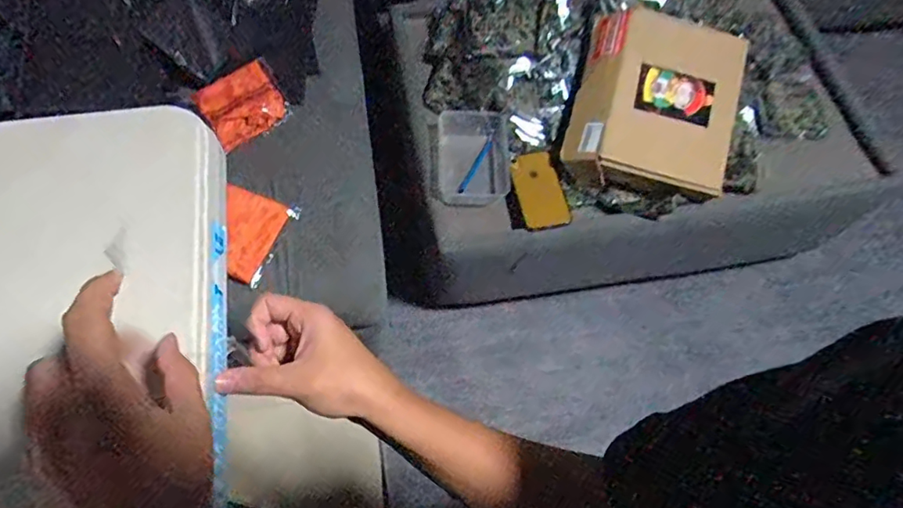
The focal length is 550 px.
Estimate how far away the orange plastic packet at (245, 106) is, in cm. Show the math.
Edges: (199, 114), (272, 74)
Real size ≈ 12.9 cm
Size in pixels = sqrt((272 - 199)^2 + (114 - 74)^2) = 83 px
Depth = focal length * real size / size in pixels = 550 * 12.9 / 83 = 85.5 cm
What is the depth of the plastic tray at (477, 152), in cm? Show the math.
Edges: (473, 110), (473, 206)
Real size ≈ 16.6 cm
Size in pixels = 206 - 110 = 96 px
Depth = focal length * real size / size in pixels = 550 * 16.6 / 96 = 95.1 cm
